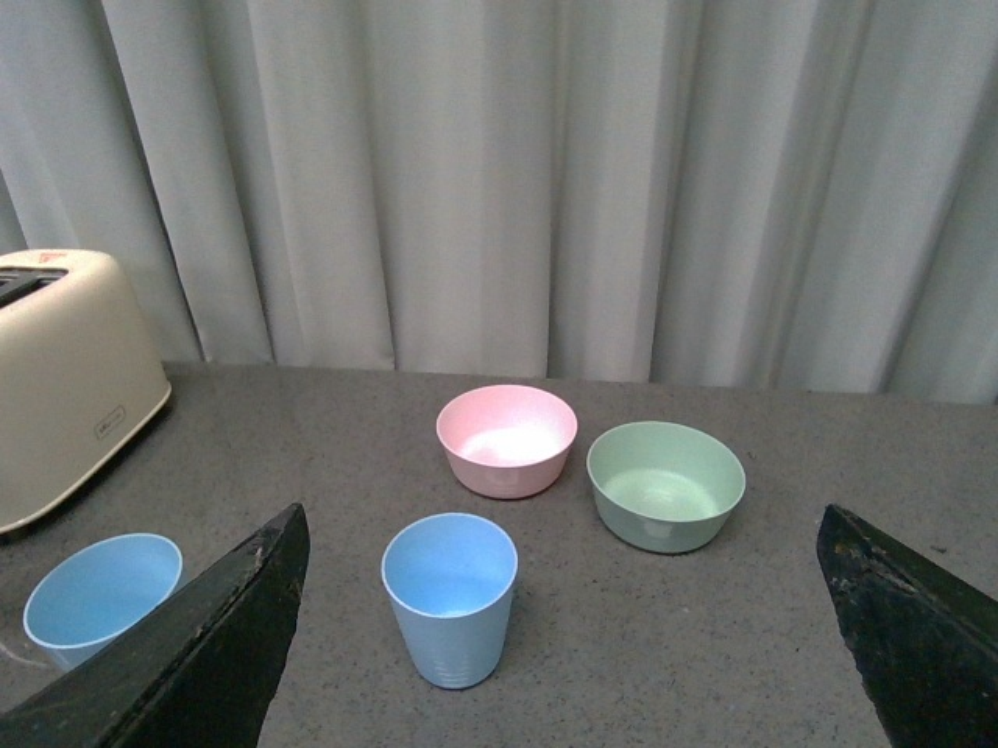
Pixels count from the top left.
- How far should the end effector advance along its axis to be level with the green bowl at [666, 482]? Reply in plain English.
- The along-axis distance from the fingertips to the green bowl works out to 13.3 in.
- How far should the end effector advance along its axis to be level with the cup at [448, 568]? Reply in plain English.
- The along-axis distance from the fingertips to the cup at [448, 568] works out to 8.2 in.
- If the gripper were to line up with the cup at [448, 568], would it shift left or right? Reply in plain English.
- For alignment with the cup at [448, 568], the direction of travel is left.
- You're trying to reach the green bowl. Move left or right? Reply in plain English.
- The lateral correction needed for the green bowl is to the right.
